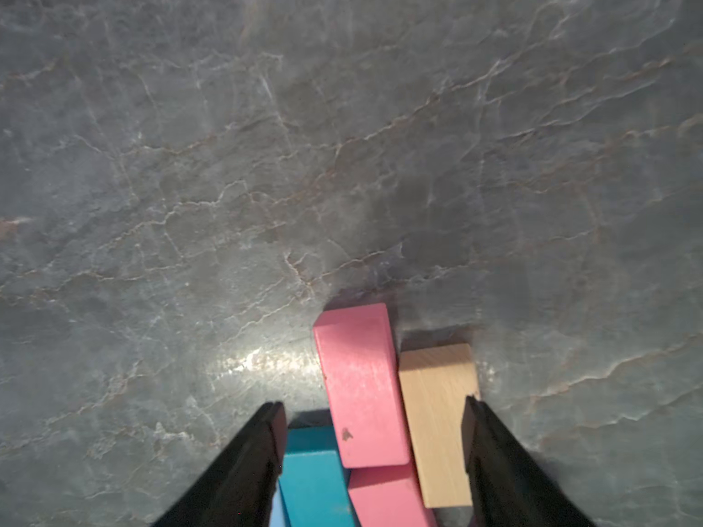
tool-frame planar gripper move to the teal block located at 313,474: 25 millimetres to the left, 55 millimetres down
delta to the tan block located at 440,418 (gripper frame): 27 millimetres to the right, 22 millimetres down, 19 millimetres forward
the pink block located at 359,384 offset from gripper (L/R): 5 millimetres to the left
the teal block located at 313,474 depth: 135 millimetres
